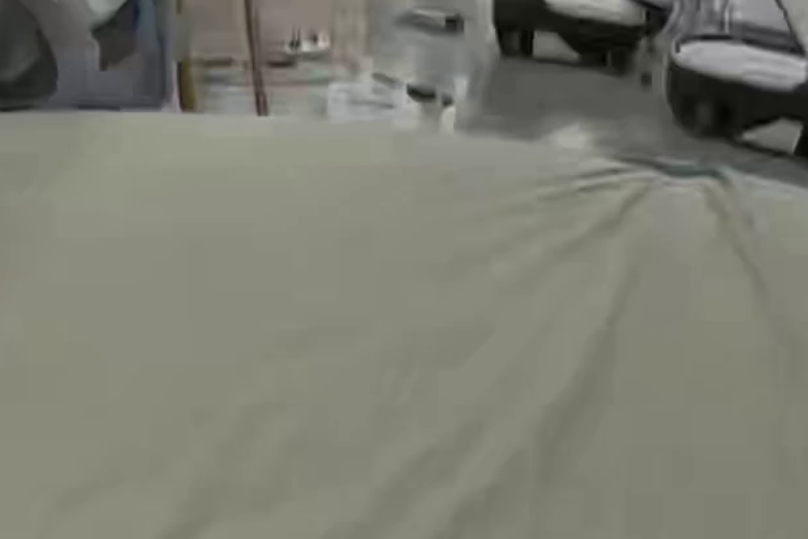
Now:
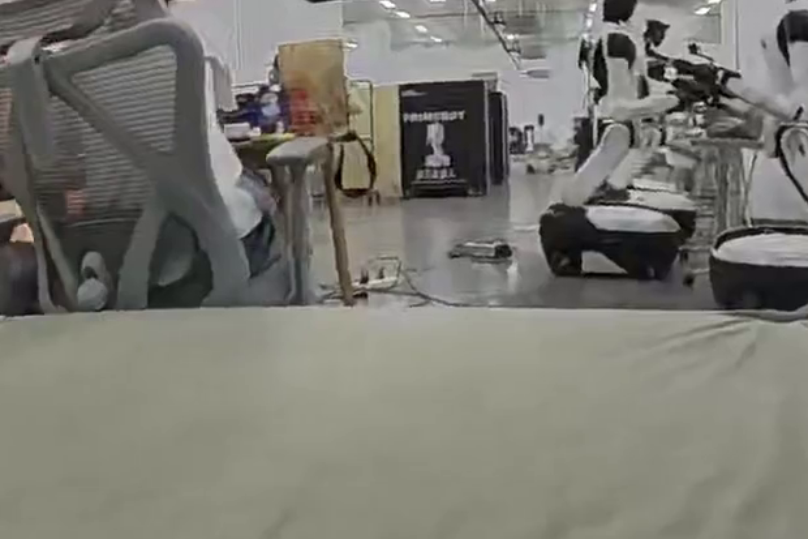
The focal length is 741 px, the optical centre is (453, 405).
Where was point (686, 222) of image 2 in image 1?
[656, 15]
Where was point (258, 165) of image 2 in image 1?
out of view
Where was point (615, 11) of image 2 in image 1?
out of view
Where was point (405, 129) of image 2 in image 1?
out of view
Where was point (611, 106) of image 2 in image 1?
out of view
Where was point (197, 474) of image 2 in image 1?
out of view
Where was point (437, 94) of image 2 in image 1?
out of view
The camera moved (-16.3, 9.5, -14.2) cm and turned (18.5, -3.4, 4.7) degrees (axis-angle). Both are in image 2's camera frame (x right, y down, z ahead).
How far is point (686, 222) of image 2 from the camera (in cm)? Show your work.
Match in image 1: (656, 15)
Lens distortion: too large to triangulate
Depth by eye ≈ 366.6 cm
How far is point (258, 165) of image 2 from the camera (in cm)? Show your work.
Match in image 1: out of view, so can't triangulate
Depth by eye ≈ 143.4 cm
